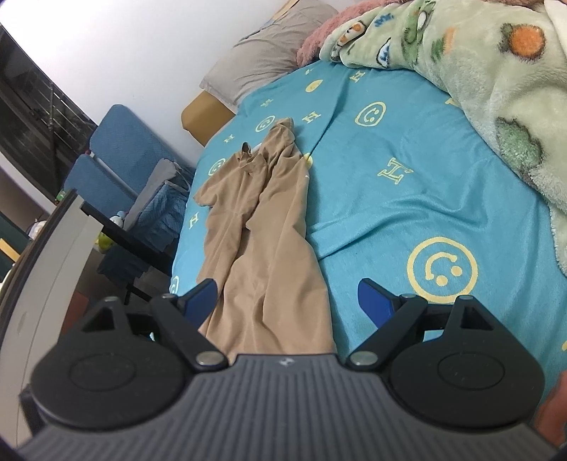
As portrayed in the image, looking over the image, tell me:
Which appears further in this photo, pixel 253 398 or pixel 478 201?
pixel 478 201

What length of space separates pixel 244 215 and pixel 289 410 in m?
0.428

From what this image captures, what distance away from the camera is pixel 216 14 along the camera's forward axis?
0.958 meters

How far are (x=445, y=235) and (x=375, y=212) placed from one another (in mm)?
89

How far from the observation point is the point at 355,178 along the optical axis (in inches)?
15.35

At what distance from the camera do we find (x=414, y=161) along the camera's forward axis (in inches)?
13.38

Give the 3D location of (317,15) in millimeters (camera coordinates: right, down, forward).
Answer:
(124, -888, 894)

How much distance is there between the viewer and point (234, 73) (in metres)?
0.997

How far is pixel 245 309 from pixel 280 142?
1.056 feet

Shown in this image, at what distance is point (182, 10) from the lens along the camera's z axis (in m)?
0.908

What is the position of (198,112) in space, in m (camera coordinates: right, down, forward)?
(-0.435, -0.511, 1.144)

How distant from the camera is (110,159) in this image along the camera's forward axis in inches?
50.05

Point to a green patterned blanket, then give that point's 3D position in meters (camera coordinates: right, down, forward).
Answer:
(478, 70), at (0.215, -0.169, 0.204)

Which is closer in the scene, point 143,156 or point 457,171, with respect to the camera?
point 457,171

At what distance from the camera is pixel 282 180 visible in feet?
1.456

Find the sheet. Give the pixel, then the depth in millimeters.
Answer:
[407,198], 287 millimeters

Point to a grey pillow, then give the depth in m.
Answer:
(268, 61), 0.961 m

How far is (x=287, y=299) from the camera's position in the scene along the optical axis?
11.01 inches

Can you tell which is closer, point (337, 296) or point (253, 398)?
point (253, 398)

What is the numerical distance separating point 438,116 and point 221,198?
0.433 metres
